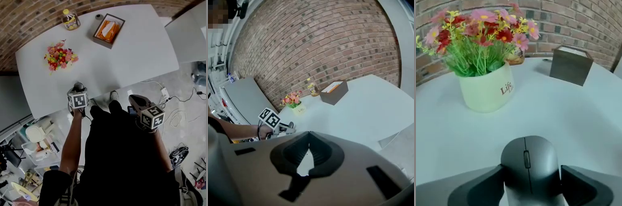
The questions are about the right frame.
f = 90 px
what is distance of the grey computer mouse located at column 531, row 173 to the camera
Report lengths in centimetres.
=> 8
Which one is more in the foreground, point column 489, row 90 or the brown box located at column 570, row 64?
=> point column 489, row 90
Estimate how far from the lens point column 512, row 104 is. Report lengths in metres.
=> 0.22
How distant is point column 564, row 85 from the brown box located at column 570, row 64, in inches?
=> 3
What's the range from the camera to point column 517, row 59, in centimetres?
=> 40
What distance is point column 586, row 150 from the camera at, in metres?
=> 0.12
